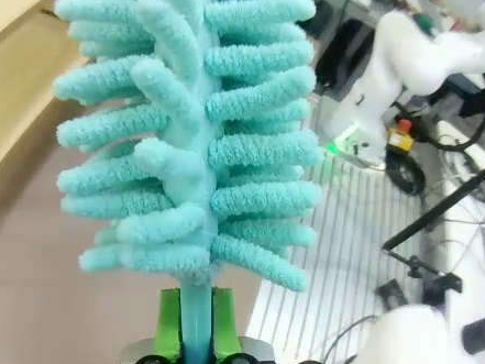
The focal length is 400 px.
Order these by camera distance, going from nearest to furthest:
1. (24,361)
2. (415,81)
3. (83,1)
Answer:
(83,1), (24,361), (415,81)

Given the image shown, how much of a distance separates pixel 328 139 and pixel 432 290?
0.514 m

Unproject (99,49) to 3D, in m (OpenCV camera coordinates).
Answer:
(-0.041, -0.040, 0.108)

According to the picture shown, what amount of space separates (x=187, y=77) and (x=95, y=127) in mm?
28

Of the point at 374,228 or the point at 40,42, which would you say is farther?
the point at 374,228

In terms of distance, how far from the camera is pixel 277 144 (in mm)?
111

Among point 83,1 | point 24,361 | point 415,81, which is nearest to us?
point 83,1

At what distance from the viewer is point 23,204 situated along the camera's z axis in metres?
0.611

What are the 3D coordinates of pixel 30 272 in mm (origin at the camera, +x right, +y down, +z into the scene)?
(-334, 140, 556)

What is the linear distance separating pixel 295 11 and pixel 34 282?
596mm

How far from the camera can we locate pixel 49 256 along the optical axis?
1.919 feet

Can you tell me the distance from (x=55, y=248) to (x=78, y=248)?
0.129 feet

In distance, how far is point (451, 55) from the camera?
0.923 meters

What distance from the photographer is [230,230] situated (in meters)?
0.120

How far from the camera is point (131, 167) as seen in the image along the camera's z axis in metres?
0.106

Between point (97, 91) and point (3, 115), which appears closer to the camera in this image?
point (97, 91)

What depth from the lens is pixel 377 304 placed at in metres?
0.916

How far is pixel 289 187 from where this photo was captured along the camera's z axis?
0.114 m

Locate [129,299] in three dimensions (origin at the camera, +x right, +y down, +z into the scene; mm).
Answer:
(-182, 191, 610)

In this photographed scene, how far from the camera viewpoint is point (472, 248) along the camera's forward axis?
0.990 m

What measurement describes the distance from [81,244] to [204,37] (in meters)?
0.597

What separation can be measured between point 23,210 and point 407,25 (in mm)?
971
